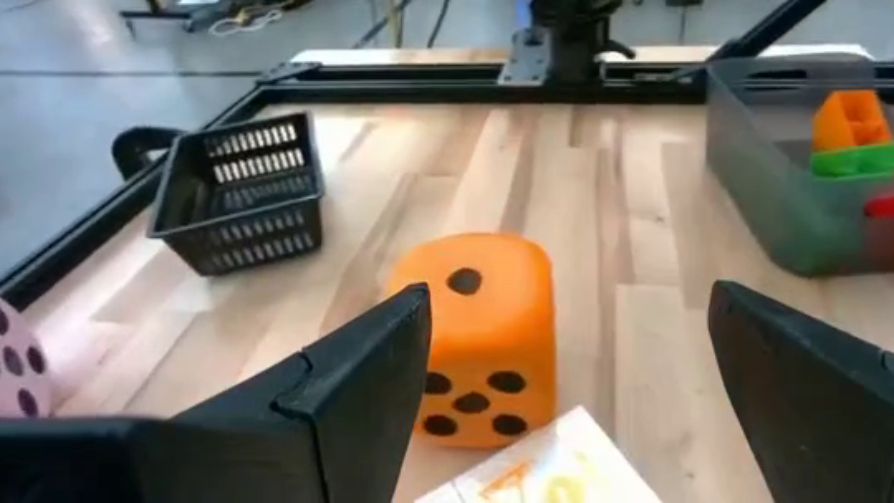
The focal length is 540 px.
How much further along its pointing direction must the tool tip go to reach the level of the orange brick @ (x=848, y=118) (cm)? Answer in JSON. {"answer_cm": 32.7}
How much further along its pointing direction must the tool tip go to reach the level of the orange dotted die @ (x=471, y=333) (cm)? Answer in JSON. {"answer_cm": 9.9}
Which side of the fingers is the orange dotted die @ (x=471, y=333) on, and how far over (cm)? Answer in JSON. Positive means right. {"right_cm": -3.3}
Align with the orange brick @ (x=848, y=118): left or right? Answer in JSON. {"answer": "right"}
